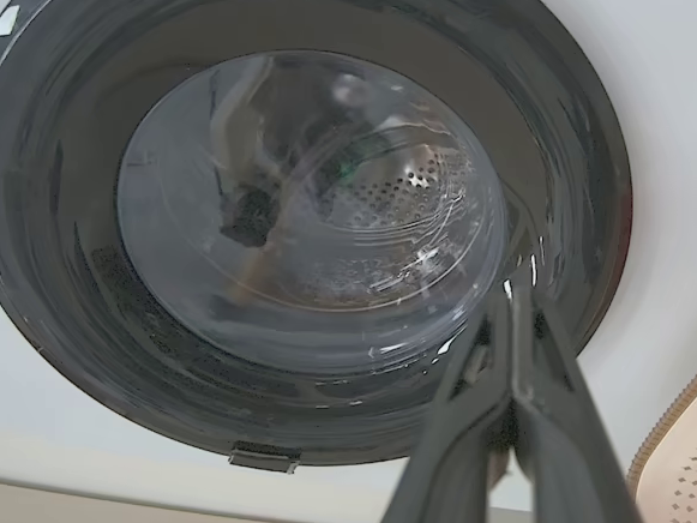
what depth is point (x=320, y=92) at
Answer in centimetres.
47.6

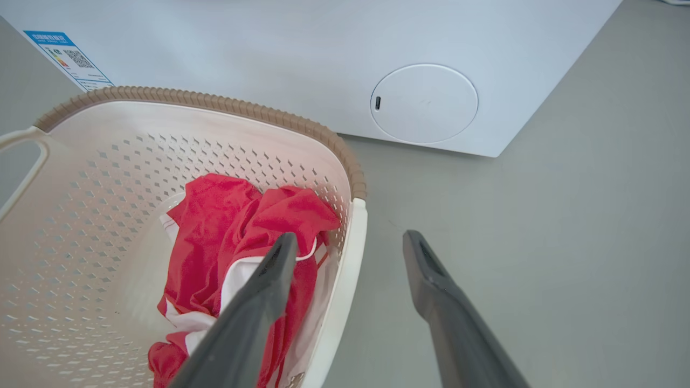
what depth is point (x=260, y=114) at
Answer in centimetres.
22.8

